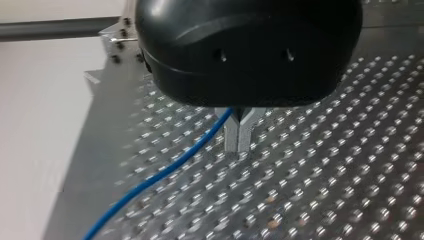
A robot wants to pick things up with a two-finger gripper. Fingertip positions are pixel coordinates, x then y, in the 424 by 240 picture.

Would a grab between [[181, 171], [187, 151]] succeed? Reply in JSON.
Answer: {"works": false, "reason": "slips"}

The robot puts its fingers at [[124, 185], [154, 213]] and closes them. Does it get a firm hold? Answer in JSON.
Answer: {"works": false, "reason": "slips"}

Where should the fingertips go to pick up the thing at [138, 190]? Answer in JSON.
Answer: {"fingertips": [[176, 153], [192, 168]]}

